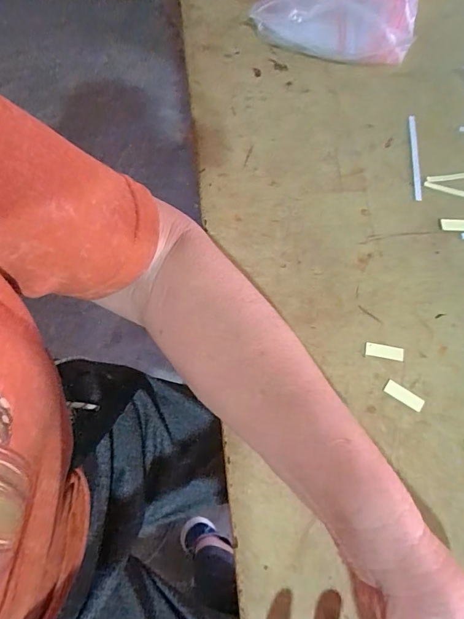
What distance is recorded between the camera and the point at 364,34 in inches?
16.51

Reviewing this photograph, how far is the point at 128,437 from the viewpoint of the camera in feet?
1.47

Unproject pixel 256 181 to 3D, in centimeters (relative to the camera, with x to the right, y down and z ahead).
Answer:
(2.2, -11.5, 37.2)

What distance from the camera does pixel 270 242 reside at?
34.9 centimetres

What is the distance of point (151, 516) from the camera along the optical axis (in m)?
0.48

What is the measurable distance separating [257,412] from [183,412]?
11.12 inches

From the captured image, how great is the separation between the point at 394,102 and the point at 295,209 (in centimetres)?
15.7

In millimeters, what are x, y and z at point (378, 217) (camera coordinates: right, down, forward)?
(126, -78, 353)

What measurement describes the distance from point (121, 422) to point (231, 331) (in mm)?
255

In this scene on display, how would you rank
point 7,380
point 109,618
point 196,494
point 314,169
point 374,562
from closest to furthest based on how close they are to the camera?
point 374,562
point 7,380
point 314,169
point 109,618
point 196,494

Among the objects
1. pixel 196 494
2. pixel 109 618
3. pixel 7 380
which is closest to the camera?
pixel 7 380

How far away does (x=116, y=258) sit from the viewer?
0.832ft

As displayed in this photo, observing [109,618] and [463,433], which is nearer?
[463,433]

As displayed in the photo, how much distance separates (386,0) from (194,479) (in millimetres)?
549

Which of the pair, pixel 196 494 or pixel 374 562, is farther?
pixel 196 494

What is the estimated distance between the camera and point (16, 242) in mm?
218

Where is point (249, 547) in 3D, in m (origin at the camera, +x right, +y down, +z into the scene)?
(0.011, 0.152, 0.264)

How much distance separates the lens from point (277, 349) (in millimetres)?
241

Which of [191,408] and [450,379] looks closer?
[450,379]

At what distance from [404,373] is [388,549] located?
0.15 m

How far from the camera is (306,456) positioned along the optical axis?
21.2cm

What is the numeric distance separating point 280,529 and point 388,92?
402 millimetres

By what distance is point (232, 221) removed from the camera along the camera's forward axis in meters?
0.36
